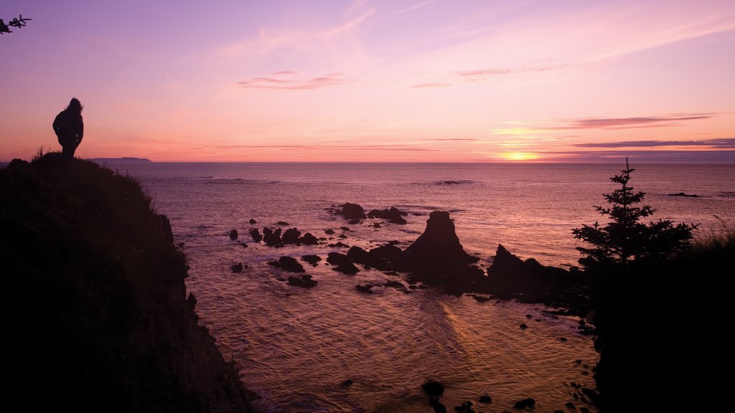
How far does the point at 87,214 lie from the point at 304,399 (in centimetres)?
1043

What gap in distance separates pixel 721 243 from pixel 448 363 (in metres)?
12.0

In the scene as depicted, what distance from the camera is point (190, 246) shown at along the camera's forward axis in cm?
4616

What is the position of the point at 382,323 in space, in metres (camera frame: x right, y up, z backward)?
(0.95, -7.14, -25.12)

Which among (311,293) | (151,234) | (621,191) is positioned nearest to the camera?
(151,234)

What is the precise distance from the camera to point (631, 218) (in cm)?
1820

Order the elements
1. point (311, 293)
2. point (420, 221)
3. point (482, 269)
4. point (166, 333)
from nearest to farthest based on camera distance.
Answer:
point (166, 333), point (311, 293), point (482, 269), point (420, 221)

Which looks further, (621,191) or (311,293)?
(311,293)

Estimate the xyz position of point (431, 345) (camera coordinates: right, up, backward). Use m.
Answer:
(3.43, -7.51, -22.17)

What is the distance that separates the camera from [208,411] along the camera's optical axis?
1009cm

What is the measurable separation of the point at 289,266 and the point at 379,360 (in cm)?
1908

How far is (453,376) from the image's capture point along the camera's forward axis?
61.6ft

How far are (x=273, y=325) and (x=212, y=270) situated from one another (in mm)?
14556

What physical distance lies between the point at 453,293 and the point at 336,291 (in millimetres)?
8908

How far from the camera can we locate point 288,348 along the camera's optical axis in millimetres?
21141

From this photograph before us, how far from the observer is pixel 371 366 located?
1947 cm

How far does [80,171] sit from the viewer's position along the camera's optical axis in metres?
14.1

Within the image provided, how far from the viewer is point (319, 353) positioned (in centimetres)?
2073

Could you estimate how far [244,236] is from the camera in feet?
175

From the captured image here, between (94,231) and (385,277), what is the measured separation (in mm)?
27478

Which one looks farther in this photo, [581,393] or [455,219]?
[455,219]

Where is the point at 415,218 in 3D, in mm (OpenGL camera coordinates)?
(8946, -2220, -76875)
